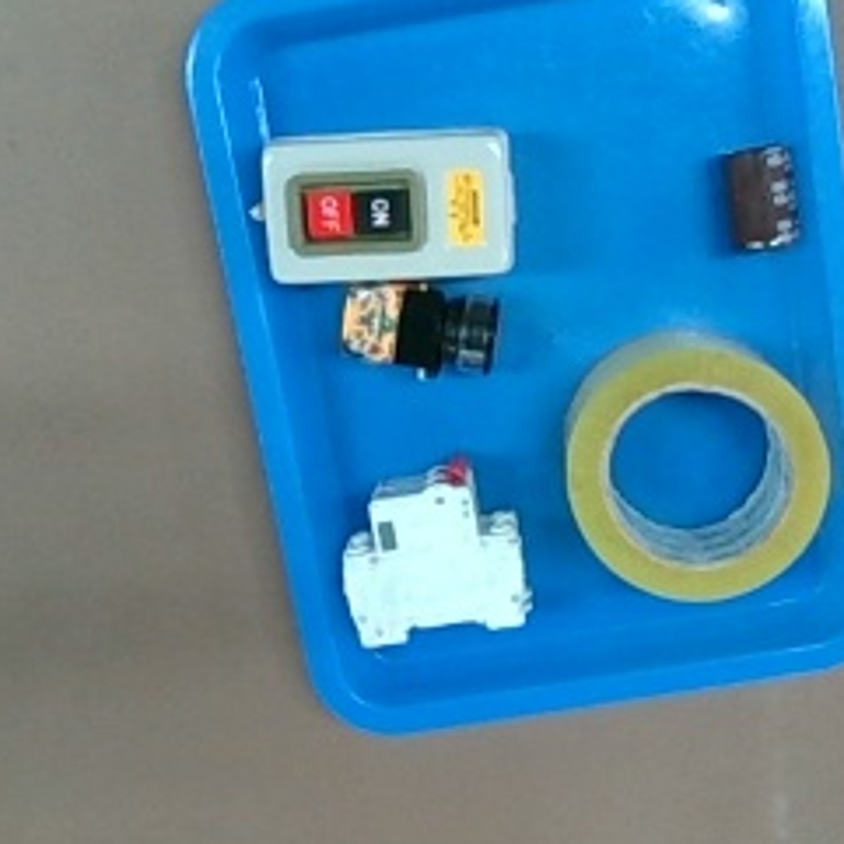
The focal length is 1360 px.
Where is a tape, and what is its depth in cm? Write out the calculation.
Pixel: (719, 562)
Edge pixels: (700, 337), (700, 600)
Span in pixels = 600 - 337 = 263 px
True span ~ 11.7 cm
Depth = focal length * true span / span in pixels = 1360 * 11.7 / 263 = 60.5 cm
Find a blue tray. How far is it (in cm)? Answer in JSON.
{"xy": [642, 47], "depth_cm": 58.4}
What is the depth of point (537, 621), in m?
0.642
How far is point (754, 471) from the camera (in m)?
0.628
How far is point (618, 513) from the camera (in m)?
0.595
